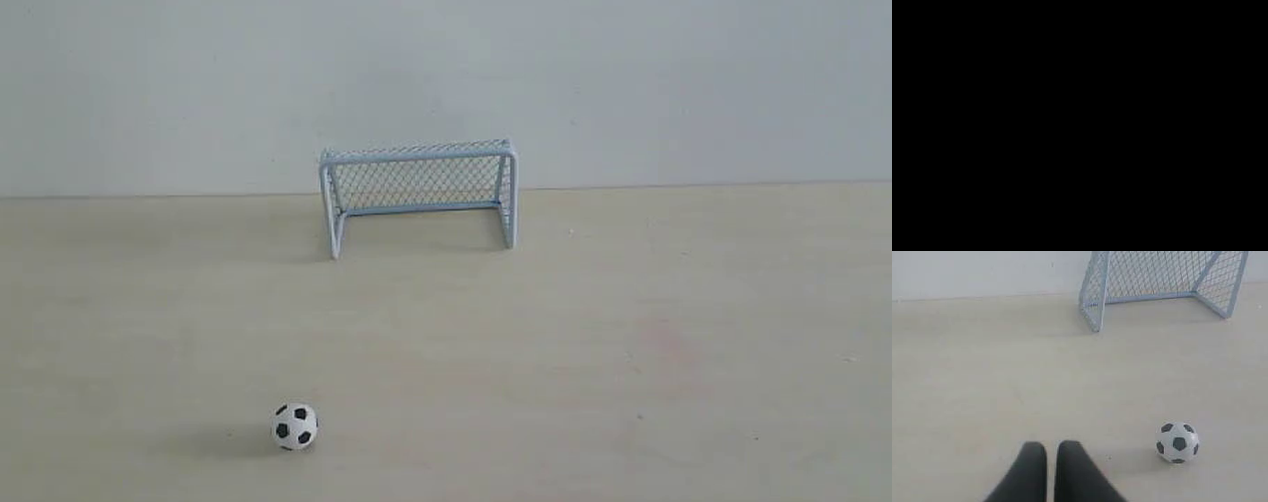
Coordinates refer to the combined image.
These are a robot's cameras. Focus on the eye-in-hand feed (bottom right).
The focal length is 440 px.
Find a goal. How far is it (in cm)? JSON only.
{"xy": [1162, 266], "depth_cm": 65.8}
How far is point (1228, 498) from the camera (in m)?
0.350
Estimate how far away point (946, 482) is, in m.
0.355
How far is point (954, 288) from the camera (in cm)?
65.6
